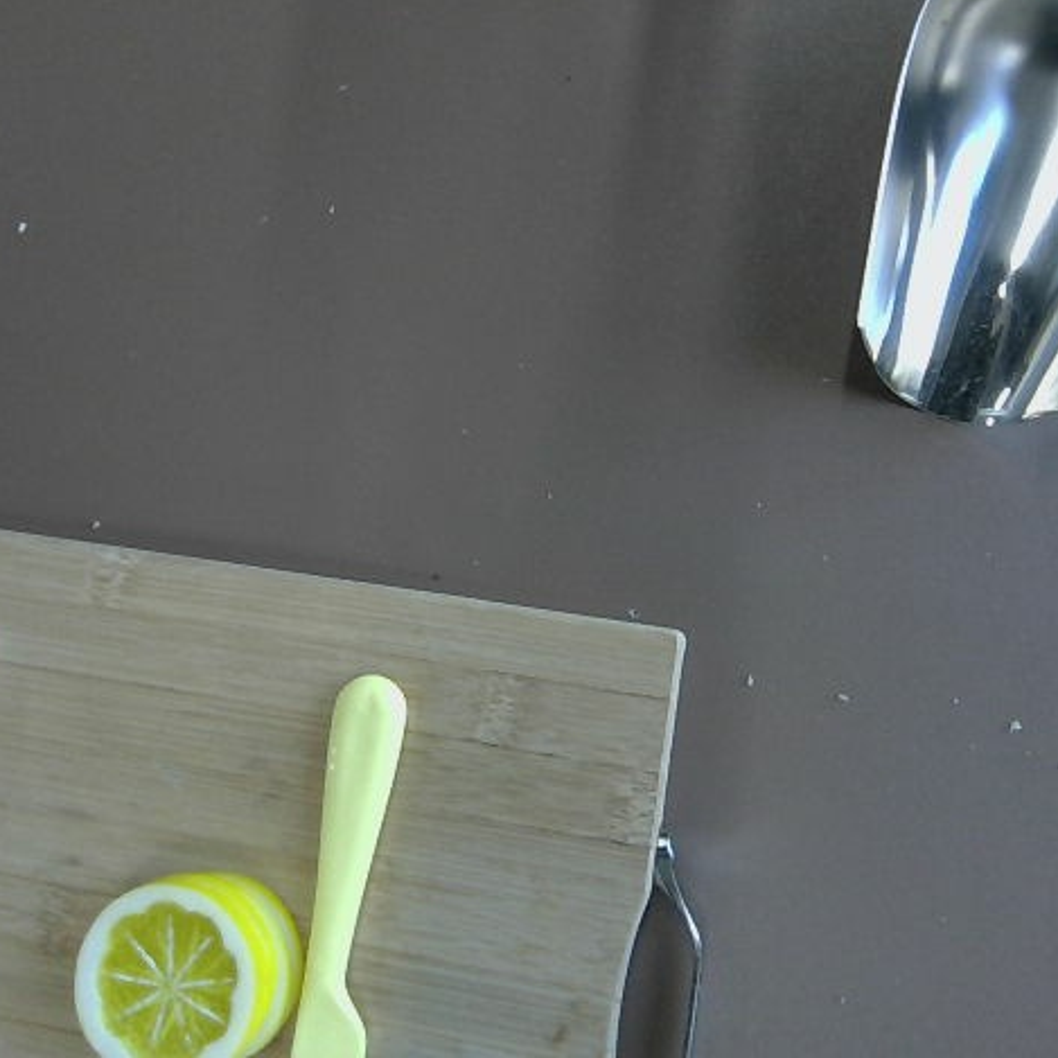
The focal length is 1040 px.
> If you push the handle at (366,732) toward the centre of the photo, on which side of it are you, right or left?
Left
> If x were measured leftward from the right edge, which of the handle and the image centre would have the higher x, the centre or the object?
The object
